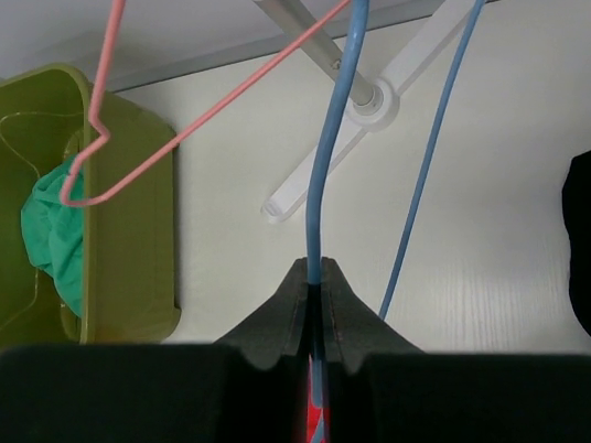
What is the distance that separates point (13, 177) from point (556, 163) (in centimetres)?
73.8

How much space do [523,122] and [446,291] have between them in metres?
0.193

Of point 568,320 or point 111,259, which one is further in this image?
point 111,259

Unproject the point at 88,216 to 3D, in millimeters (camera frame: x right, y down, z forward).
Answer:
(-224, -5, 477)

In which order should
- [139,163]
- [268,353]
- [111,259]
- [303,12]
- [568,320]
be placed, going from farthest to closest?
[139,163] → [111,259] → [568,320] → [303,12] → [268,353]

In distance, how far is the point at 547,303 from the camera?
40.6 cm

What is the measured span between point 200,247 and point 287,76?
10.41 inches

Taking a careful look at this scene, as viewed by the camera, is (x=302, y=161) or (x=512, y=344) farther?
(x=302, y=161)

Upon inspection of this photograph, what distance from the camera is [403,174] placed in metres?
0.484

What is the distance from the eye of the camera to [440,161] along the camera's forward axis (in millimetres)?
465

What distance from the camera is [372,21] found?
519 mm

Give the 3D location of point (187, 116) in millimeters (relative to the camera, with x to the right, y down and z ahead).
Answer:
(-159, -156, 646)

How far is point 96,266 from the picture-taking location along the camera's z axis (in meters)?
0.481

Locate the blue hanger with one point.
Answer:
(323, 171)

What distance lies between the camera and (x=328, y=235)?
524 millimetres

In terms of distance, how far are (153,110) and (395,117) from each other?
389mm

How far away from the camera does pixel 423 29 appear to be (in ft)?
1.518

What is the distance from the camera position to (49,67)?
52.6 centimetres
